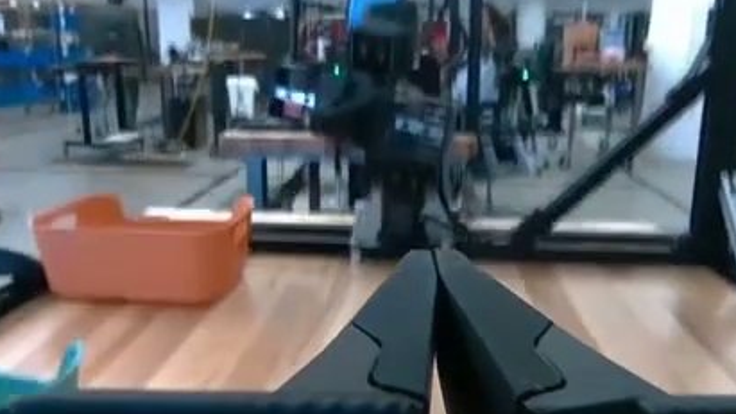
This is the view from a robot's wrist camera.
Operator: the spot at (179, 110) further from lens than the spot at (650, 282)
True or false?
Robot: True.
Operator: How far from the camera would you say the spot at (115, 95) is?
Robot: Roughly 511cm.
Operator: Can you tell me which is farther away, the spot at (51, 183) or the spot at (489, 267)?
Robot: The spot at (51, 183).
